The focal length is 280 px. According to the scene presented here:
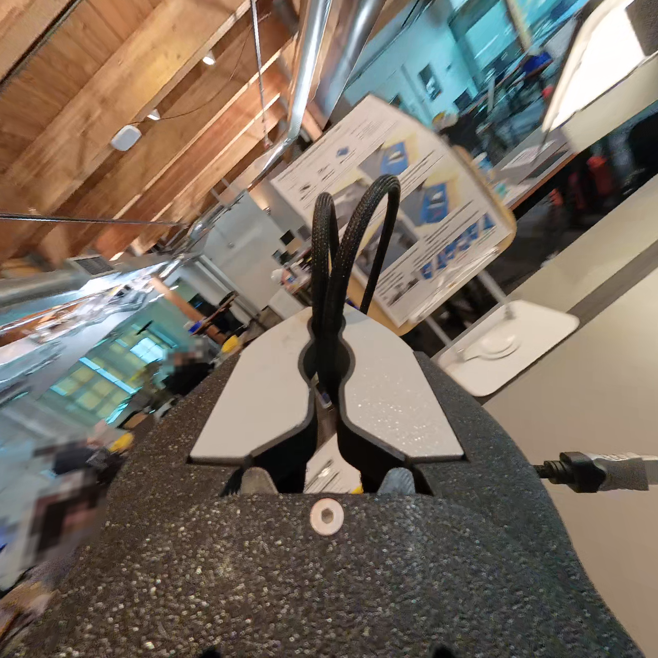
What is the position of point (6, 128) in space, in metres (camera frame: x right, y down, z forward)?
(-2.510, -1.563, 2.147)

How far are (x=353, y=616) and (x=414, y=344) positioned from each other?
2620 mm

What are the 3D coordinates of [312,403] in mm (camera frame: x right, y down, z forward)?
(-5, 21, 76)

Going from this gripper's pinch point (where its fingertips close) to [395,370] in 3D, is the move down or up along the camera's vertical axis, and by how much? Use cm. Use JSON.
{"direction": "down", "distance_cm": 2.3}

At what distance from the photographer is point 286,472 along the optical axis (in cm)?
7.4

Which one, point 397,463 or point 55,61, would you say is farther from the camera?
point 55,61

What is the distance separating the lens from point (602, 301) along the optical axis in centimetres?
49.9

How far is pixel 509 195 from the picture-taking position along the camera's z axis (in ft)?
5.94

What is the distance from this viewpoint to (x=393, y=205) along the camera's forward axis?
0.479 ft

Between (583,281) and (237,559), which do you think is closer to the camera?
(237,559)

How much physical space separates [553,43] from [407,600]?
3.25m

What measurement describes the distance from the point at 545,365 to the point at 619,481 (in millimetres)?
447

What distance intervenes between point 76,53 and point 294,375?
3.49 metres

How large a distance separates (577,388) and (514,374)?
9.2 cm

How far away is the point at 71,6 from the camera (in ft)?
5.75

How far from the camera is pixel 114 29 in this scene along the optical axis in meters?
2.17

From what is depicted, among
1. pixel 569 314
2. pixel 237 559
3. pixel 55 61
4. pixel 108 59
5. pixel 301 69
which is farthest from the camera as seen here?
pixel 301 69

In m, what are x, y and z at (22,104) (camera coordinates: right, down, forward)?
(-2.338, -1.713, 2.108)

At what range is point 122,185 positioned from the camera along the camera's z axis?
364.5cm

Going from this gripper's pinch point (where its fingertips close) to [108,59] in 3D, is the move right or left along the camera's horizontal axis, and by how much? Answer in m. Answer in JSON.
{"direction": "left", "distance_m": 1.852}

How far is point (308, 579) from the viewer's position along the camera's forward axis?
0.04 meters

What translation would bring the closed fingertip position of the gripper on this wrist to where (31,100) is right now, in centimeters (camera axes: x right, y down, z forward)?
(-229.4, -174.6, 198.2)

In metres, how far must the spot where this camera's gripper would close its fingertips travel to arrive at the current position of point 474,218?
0.52

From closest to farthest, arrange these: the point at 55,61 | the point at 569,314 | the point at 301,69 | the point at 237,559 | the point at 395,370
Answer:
the point at 237,559
the point at 395,370
the point at 569,314
the point at 55,61
the point at 301,69

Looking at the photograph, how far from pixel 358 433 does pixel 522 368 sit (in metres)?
0.56

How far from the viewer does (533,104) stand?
4672mm

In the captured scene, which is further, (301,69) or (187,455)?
(301,69)
